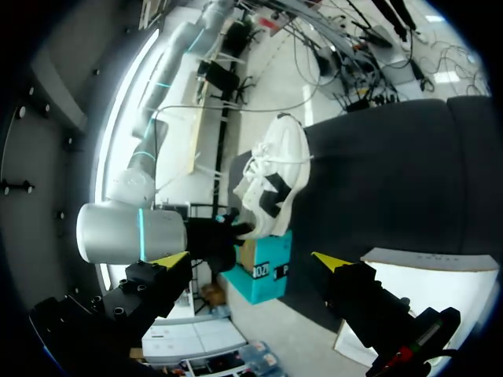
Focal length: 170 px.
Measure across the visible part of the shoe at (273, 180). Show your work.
Physical size ≈ 12.2 cm
Edges: (244, 167), (298, 191)
Apparent size = sqrt((298 - 244)^2 + (191 - 167)^2) = 59 px
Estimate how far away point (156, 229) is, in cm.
21.7
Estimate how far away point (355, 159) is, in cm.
39.4
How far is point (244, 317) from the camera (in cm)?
229.3
